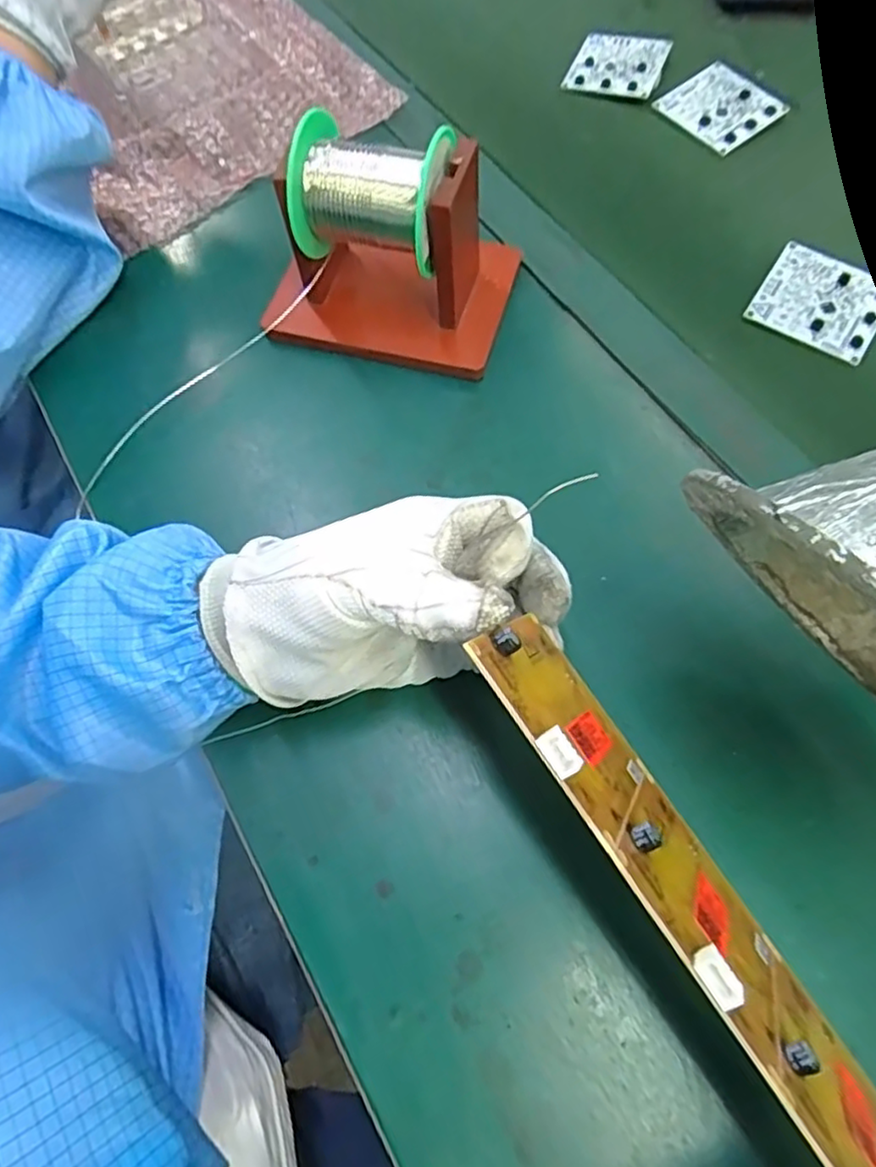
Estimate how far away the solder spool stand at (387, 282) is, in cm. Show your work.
Edges: (288, 266), (521, 264)
Actual size ≈ 13.1 cm
Size in pixels = √((521 - 288)² + (266 - 264)²) = 233 px
Focal length ≈ 660 px
Distance = focal length · actual size / size in pixels = 660 · 13.1 / 233 = 37.1 cm
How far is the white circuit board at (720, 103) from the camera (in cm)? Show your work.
Edges: (651, 103), (789, 107)
Actual size ≈ 10.0 cm
Size in pixels = √((789 - 651)² + (107 - 103)²) = 138 px
Distance = focal length · actual size / size in pixels = 660 · 10.0 / 138 = 47.8 cm
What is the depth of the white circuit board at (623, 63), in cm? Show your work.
Edges: (573, 59), (662, 72)
Actual size ≈ 6.9 cm
Size in pixels = √((662 - 573)² + (72 - 59)²) = 90 px
Distance = focal length · actual size / size in pixels = 660 · 6.9 / 90 = 50.6 cm
